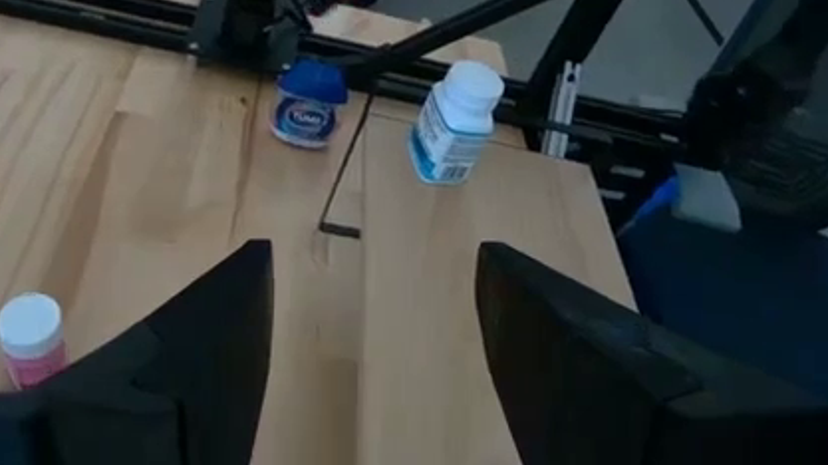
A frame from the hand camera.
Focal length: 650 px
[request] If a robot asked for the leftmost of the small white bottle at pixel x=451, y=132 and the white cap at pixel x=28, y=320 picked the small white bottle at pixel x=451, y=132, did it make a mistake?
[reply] yes
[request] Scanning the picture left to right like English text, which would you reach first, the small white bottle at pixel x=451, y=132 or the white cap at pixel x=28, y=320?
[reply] the white cap
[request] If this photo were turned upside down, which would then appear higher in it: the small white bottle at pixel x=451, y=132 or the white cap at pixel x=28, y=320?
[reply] the white cap
